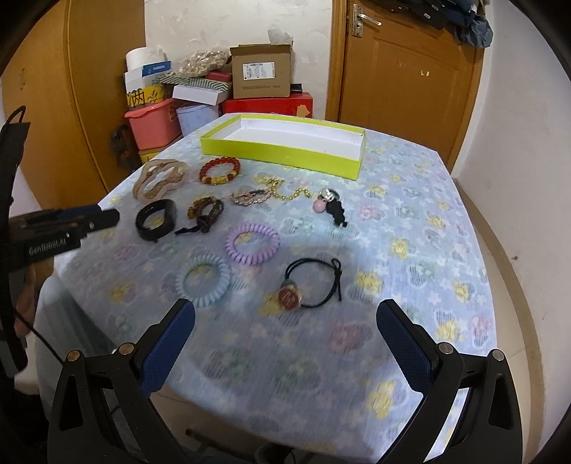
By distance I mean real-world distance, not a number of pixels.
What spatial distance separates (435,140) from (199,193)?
136.6 centimetres

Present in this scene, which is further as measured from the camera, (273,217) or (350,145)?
(350,145)

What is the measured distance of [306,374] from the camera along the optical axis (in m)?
0.137

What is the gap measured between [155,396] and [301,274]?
0.167 meters

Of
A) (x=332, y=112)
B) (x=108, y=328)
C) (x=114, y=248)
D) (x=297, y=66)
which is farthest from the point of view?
(x=332, y=112)

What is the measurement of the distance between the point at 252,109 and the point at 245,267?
2.862 ft

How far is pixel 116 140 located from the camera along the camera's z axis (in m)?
0.664

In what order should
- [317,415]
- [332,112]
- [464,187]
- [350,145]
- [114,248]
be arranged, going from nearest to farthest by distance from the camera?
[317,415] → [114,248] → [350,145] → [332,112] → [464,187]

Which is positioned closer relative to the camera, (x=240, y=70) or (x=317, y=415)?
(x=317, y=415)

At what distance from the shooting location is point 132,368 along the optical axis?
5.1 centimetres

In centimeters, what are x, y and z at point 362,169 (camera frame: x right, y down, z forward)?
(12.6, -11.4, 33.0)

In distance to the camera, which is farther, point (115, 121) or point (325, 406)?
point (115, 121)

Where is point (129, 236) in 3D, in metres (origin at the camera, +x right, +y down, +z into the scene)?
(-0.196, -0.004, 0.226)

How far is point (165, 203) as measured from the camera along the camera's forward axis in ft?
0.829

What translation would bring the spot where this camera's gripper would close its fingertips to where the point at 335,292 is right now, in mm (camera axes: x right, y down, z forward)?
(44, 10, 56)

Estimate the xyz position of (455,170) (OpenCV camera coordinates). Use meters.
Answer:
(1.178, -0.475, 1.116)

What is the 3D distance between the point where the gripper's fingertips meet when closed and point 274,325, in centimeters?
4.8

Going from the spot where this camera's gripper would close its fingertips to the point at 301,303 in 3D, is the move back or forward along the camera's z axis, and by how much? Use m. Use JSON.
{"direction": "forward", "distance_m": 0.049}

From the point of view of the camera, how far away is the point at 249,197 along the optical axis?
0.897 ft

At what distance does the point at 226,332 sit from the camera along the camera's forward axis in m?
0.158

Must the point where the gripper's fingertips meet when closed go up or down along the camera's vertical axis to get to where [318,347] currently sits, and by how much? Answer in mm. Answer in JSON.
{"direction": "down", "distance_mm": 46}

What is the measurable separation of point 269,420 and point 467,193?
63.75 inches

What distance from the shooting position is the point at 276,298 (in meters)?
0.181

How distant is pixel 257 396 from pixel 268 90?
3.262ft

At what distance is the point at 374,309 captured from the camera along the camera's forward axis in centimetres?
17.2

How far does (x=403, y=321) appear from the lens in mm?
78

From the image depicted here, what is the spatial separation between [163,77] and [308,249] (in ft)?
3.207
